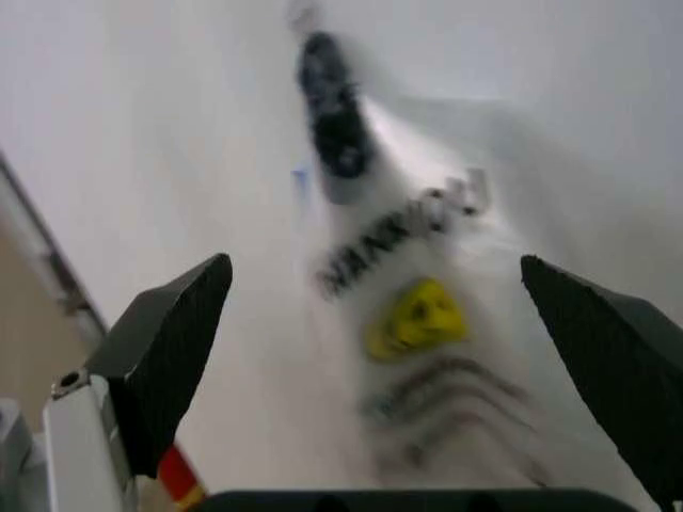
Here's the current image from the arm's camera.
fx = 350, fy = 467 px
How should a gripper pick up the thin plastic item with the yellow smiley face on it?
Pinch a loose fold of the plastic gently and lift slowly so it doesn't tear.
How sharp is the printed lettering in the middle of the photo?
It is blurry, so the letters are smeared and hard to read.
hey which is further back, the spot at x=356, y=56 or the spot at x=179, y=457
Farther: the spot at x=179, y=457
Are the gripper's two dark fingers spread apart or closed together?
They are spread apart, with a wide gap between them.
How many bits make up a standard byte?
Eight bits
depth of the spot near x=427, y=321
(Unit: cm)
Looks like 39.3 cm.
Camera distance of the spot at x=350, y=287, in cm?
Roughly 40.0 cm.
